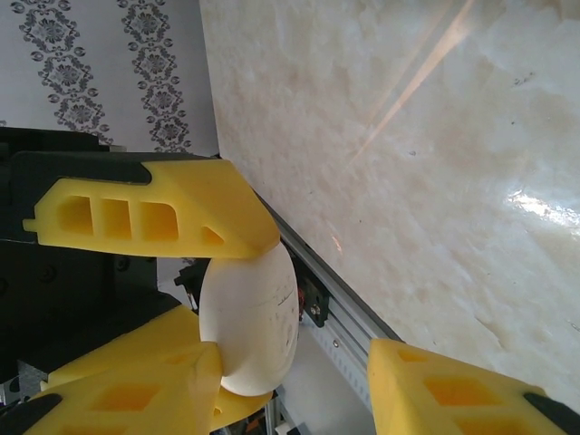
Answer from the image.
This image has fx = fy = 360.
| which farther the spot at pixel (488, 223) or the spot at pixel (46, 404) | the spot at pixel (488, 223) |
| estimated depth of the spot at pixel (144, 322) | 5.7 inches |
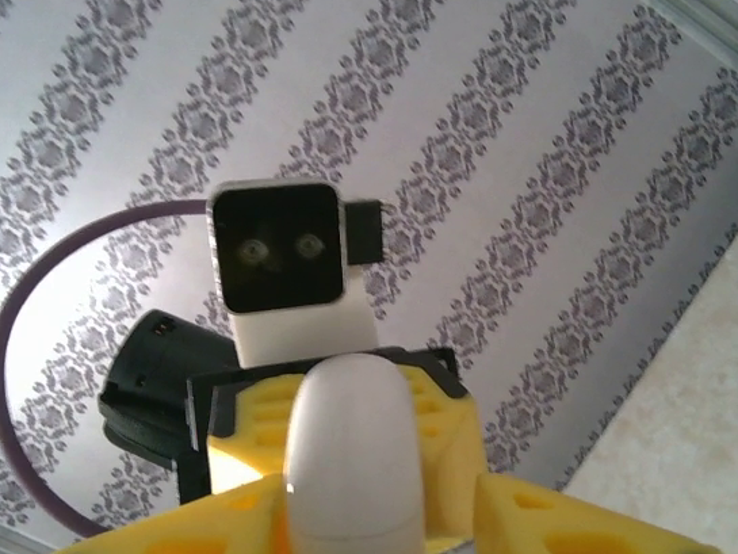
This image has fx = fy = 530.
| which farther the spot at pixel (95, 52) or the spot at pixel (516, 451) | the spot at pixel (516, 451) |
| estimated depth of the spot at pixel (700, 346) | 22.8 inches |
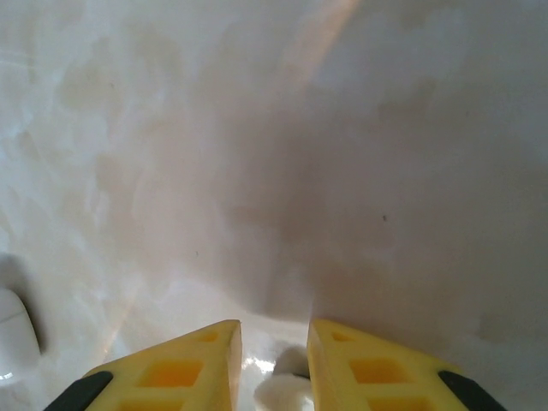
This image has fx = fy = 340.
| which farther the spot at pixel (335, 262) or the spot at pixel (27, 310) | the spot at pixel (27, 310) |
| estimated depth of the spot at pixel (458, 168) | 2.7 inches |
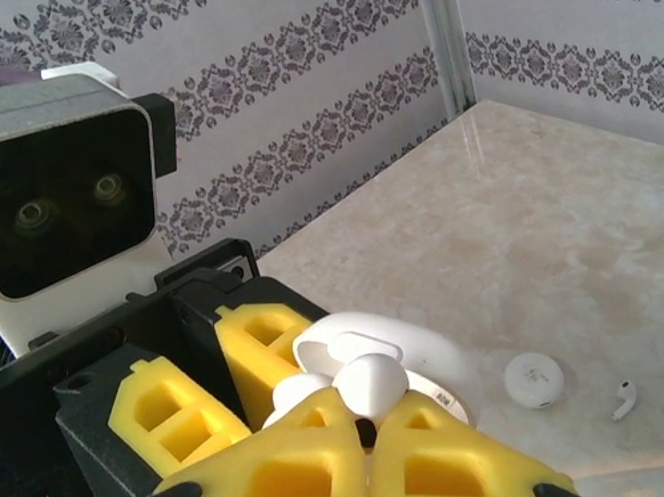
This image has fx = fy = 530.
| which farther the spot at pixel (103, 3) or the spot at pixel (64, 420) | the spot at pixel (103, 3) |
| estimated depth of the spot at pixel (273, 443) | 3.0 inches |
